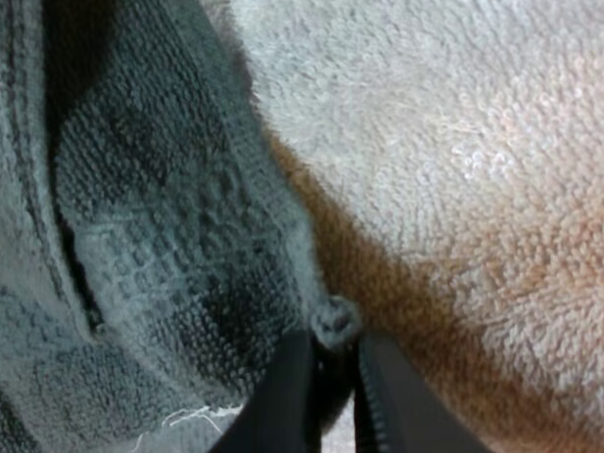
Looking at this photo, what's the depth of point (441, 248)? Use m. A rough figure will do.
Around 0.13 meters

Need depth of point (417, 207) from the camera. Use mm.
Around 132 millimeters

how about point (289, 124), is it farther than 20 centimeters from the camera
No

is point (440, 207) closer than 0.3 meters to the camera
Yes

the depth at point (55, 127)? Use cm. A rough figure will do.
Around 15 centimeters

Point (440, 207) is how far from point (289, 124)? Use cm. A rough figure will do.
Around 4 centimeters

